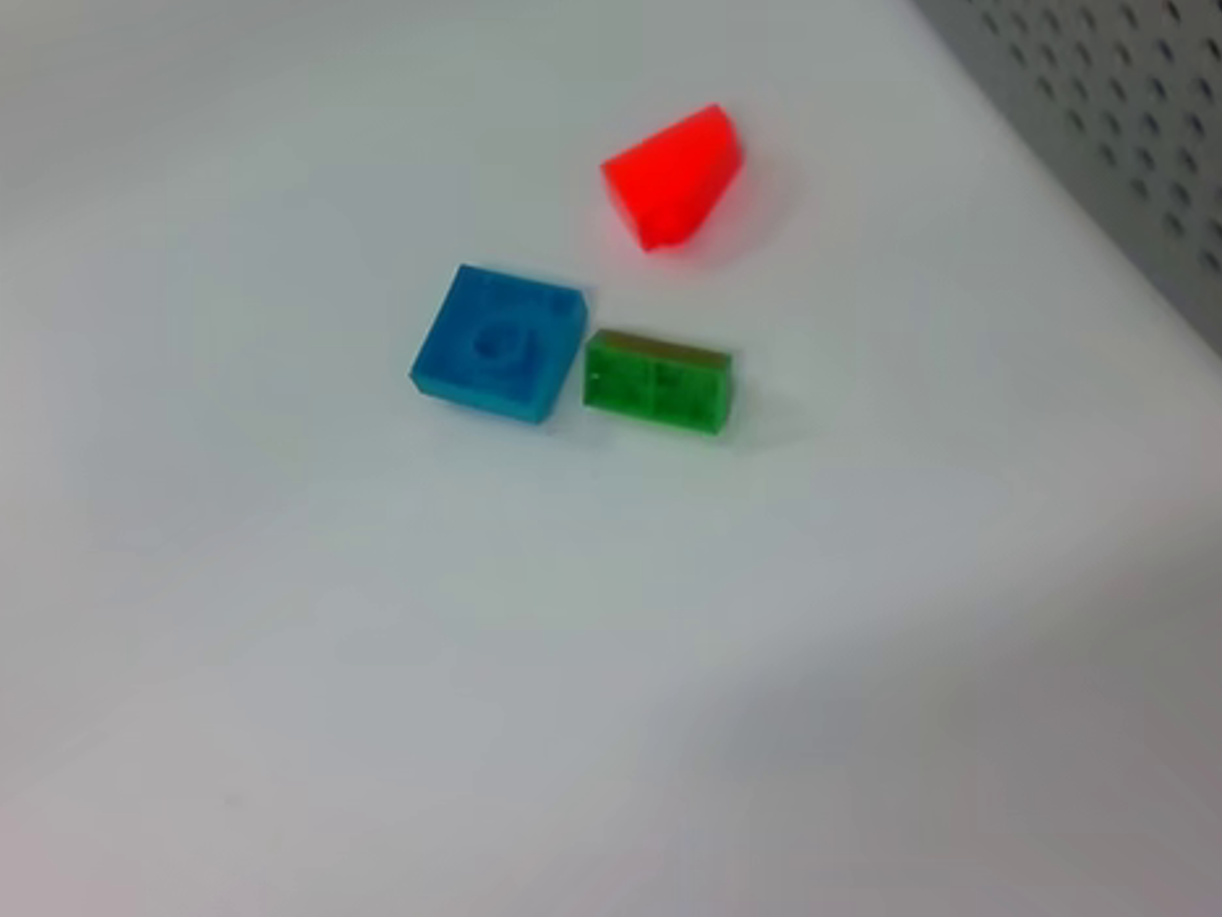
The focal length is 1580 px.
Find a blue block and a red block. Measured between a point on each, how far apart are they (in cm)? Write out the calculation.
Blue block: pixel (502, 343), depth ≈ 36.2 cm
Red block: pixel (669, 184), depth ≈ 36.7 cm
Offset in the image plane ≈ 5.4 cm
Depth offset = 36.7 − 36.2 = 0.5 cm
Total distance = √(offset in the image plane² + depth offset²) = √(5.4² + 0.5²) = 5.4 cm
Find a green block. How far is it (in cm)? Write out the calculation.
Location: (646, 380)
Edges: (587, 366), (732, 396)
Size in pixels = √((732 − 587)² + (396 − 366)²) = 148 px
True size ≈ 3.3 cm
Distance from the camera = focal length × true size ÷ size in pixels = 1580 × 3.3 ÷ 148 = 35.2 cm
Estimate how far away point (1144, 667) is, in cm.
30.0
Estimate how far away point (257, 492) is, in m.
0.368
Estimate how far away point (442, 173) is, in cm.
40.4
